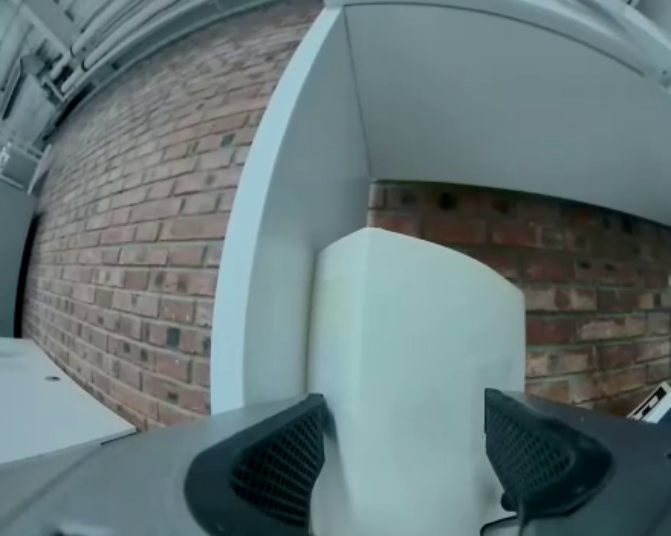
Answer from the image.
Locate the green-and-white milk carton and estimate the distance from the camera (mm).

The camera can't see the green-and-white milk carton from here.

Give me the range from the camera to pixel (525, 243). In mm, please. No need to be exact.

319 mm

